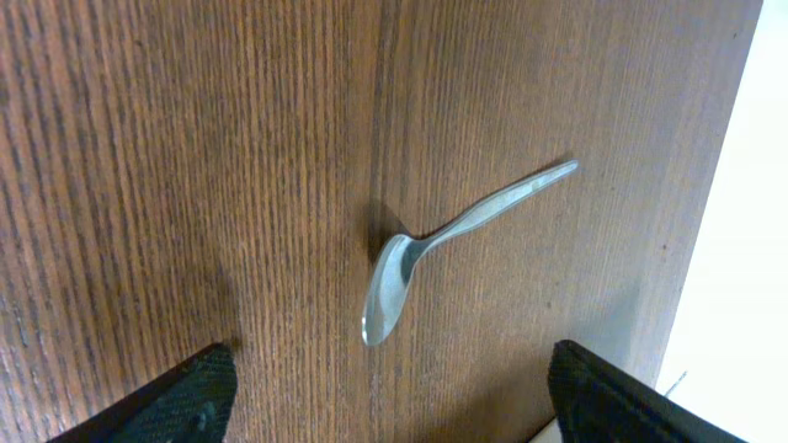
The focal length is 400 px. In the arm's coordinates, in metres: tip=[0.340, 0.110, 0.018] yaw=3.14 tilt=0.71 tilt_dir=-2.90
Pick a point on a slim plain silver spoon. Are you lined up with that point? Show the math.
Slim plain silver spoon: at (406, 250)
Spot straight below the gripper: (323, 312)
Offset right in the image ≈ 0.031 m
Offset up in the image ≈ 0.012 m
Image right, in the arm's axes = (cos(yaw), sin(yaw)) = (cos(3.14), sin(3.14)) = (-1.000, 0.002)
Image up, in the arm's axes = (-sin(yaw), cos(yaw)) = (-0.002, -1.000)
Move = offset right × image right + offset up × image up = 0.031 × (-1.000, 0.002) + 0.012 × (-0.002, -1.000) = (-0.031, -0.012) m
New position = tip + move = (0.340, 0.110) + (-0.031, -0.012) = (0.309, 0.098) m
Length of the move = √((-0.031)² + (-0.012)²) = 0.033 m
Lined up (within 0.02 m)? 0.033 ≥ 0.02, so no
